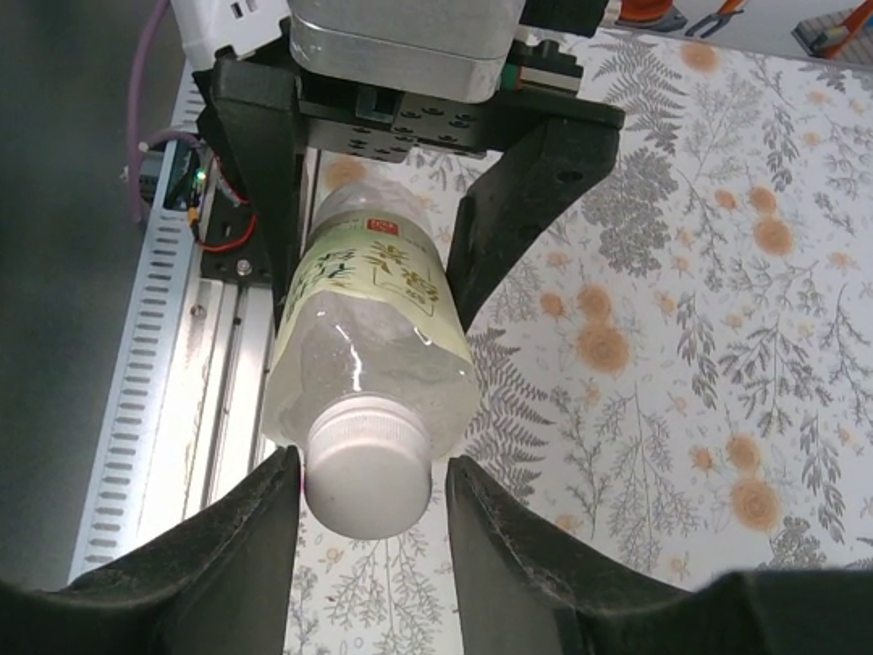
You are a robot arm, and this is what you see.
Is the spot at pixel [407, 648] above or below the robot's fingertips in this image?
Below
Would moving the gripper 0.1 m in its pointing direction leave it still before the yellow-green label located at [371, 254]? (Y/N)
N
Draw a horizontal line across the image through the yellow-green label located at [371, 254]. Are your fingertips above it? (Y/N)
N
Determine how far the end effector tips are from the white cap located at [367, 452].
Roughly 0.011 m
